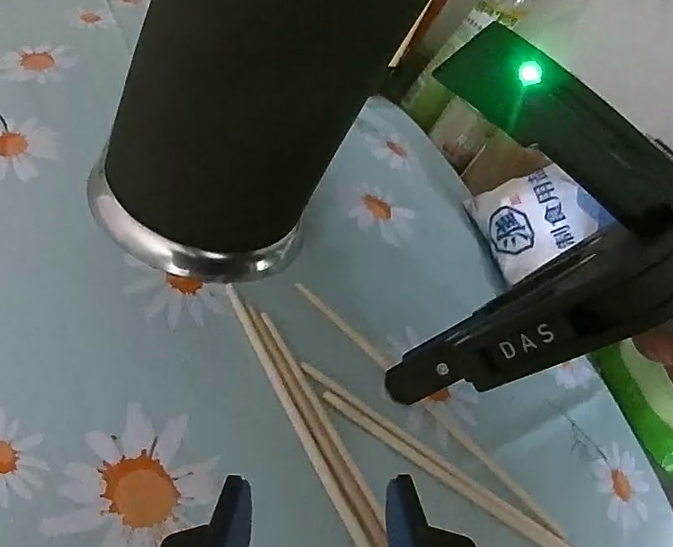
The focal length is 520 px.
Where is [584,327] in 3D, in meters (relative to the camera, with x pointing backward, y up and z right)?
(-0.132, -0.013, 0.069)

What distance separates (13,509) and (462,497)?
0.188 meters

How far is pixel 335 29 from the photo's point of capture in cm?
16.7

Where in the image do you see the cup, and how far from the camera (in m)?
(256,80), 0.178 m

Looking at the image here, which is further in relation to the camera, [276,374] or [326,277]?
[326,277]

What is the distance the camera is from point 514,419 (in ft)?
0.882

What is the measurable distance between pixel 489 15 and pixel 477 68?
12.63 inches

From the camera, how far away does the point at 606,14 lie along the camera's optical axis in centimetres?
36.9

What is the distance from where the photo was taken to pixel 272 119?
0.626 feet

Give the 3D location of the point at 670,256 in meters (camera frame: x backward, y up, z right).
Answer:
(-0.117, 0.008, 0.088)

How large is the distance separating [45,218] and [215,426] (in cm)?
12.9

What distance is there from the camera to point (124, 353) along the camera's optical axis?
0.626ft

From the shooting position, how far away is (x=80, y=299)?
198 millimetres

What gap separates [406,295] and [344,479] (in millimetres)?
128

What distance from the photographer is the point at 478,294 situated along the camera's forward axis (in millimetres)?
333

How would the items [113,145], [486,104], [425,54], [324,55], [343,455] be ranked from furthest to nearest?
[425,54] > [113,145] > [343,455] > [324,55] > [486,104]

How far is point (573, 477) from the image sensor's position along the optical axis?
0.260 meters

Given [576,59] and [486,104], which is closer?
[486,104]
